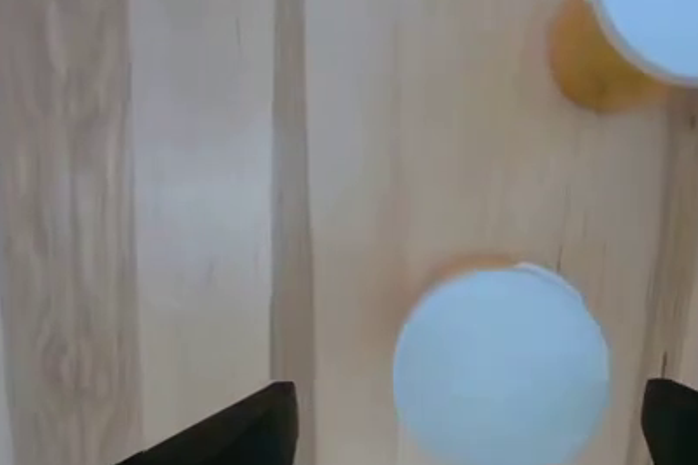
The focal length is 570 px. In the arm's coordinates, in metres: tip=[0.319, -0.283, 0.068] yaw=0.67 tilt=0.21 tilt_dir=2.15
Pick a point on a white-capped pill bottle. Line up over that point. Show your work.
White-capped pill bottle: at (500, 368)
Where the gripper would land: (475, 403)
Gap right in the image ≈ 0.004 m
Gap up in the image ≈ 0.007 m
Image right, in the arm's axes = (cos(yaw), sin(yaw)) = (cos(0.67), sin(0.67)) = (0.784, 0.621)
Image up, in the arm's axes = (-sin(yaw), cos(yaw)) = (-0.621, 0.784)
Move = gap right × image right + gap up × image up = 0.004 × (0.784, 0.621) + 0.007 × (-0.621, 0.784) = (-0.001, 0.008) m
New position = tip + move = (0.319, -0.283) + (-0.001, 0.008) = (0.318, -0.275) m
Length of the move = √((-0.001)² + 0.008²) = 0.008 m
Lined up before the move (within 0.02 m)? 0.008 < 0.02, so yes
